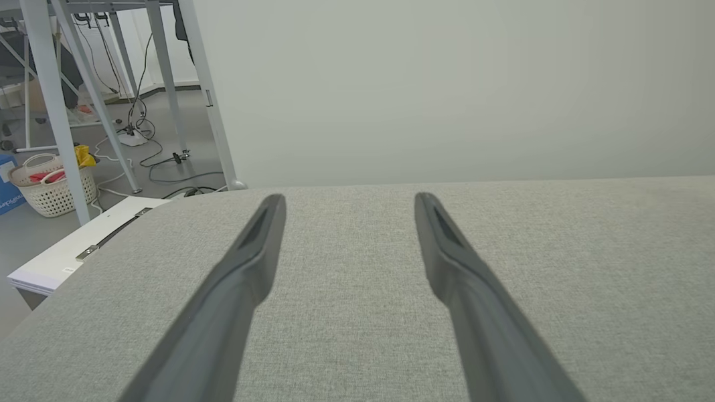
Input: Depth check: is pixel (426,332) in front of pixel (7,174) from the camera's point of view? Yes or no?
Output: yes
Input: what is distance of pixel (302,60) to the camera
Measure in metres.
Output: 0.593
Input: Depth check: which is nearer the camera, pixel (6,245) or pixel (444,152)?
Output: pixel (444,152)
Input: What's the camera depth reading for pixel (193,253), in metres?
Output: 0.350
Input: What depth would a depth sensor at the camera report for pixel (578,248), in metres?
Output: 0.320
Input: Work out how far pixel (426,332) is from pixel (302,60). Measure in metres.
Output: 0.521
